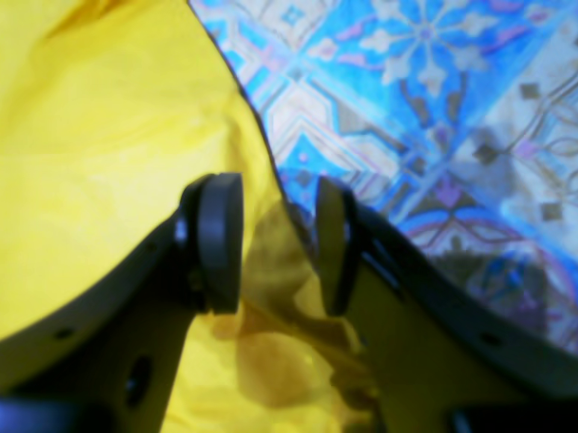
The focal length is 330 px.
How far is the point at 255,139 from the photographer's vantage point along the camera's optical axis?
6.42 inches

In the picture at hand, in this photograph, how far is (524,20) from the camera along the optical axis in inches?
6.14

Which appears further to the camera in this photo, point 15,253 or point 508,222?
point 15,253

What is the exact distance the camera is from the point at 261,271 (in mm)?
150

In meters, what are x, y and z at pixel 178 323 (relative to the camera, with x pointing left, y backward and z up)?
(0.029, -0.086, -0.028)

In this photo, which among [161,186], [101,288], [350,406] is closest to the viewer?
[101,288]

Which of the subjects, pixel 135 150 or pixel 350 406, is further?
pixel 135 150

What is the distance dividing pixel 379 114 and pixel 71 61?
18.1 cm

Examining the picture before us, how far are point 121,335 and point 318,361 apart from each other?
9.7 centimetres

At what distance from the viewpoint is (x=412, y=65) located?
0.159m

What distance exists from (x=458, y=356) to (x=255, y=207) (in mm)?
113

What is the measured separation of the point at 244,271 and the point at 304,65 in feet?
0.351

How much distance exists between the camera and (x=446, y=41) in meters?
0.159

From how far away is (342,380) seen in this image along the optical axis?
136mm

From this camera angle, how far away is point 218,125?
0.168 m

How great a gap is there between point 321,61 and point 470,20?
72 mm

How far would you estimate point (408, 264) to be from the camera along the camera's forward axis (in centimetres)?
7.5

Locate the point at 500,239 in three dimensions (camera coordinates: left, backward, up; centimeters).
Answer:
(-8.6, -13.8, -0.9)

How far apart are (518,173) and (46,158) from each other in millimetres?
238

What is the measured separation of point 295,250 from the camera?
0.491 ft

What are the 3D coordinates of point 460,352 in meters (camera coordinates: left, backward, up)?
(-0.028, -0.055, -0.022)

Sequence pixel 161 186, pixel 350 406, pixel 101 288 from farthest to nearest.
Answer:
pixel 161 186 → pixel 350 406 → pixel 101 288
